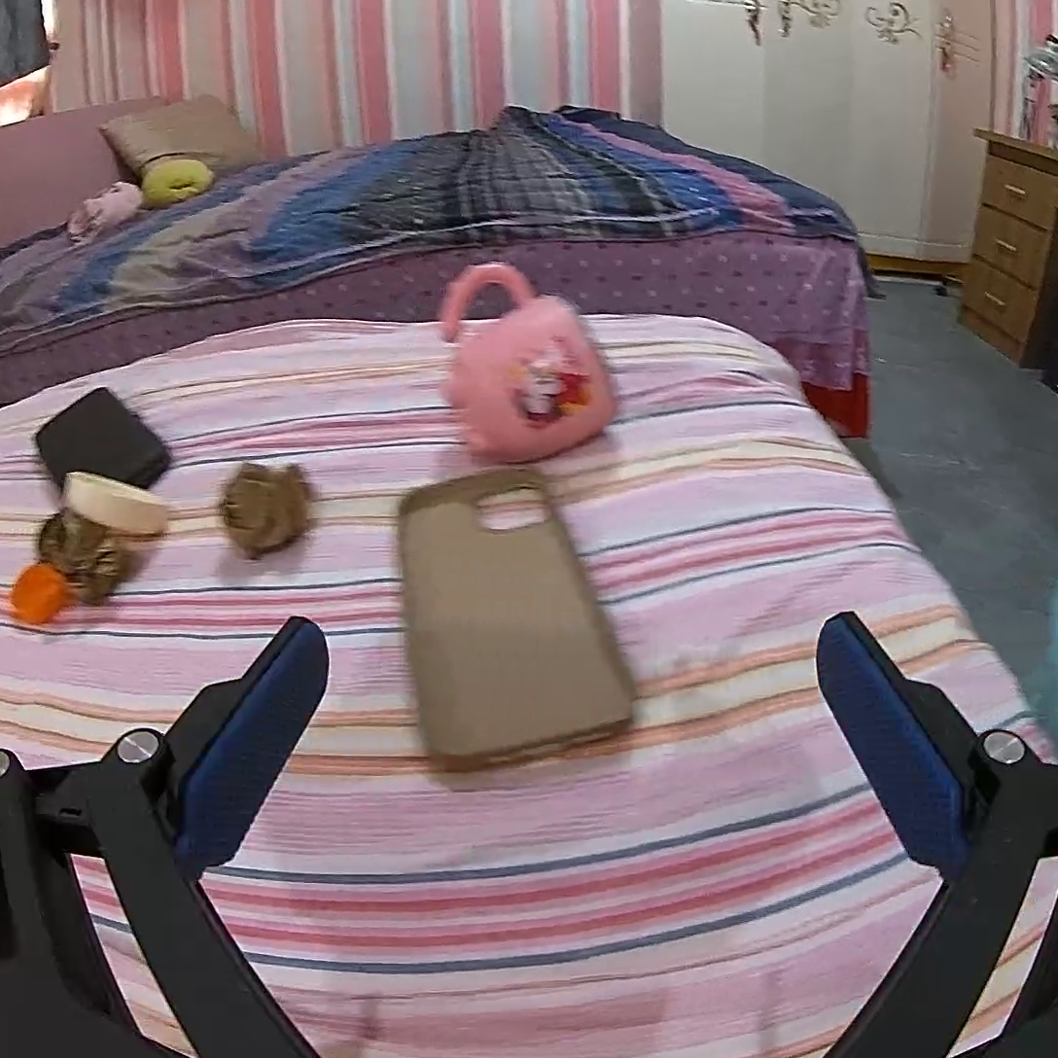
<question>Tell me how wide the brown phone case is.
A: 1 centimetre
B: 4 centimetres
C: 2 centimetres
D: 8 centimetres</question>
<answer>D</answer>
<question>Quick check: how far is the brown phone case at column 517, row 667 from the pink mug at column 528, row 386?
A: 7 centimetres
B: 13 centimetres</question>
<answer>B</answer>
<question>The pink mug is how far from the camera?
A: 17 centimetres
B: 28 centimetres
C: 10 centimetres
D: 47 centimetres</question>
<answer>B</answer>
